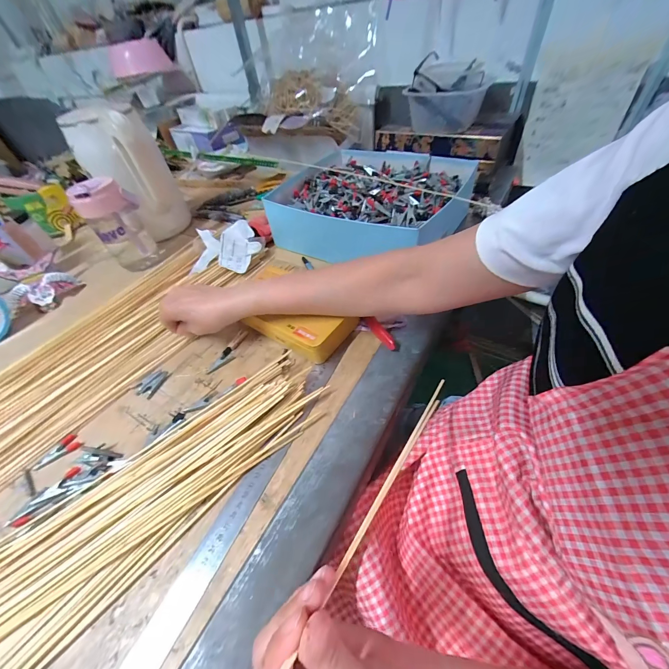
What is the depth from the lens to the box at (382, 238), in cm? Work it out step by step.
Opposite edges: (265, 215), (477, 168)
True span across the view ~ 42.7 cm
Span in pixels = sqrt((477 - 265)**2 + (215 - 168)**2) = 217 px
Focal length ~ 300 px
Distance from the camera = focal length * true span / span in pixels = 300 * 42.7 / 217 = 59.0 cm
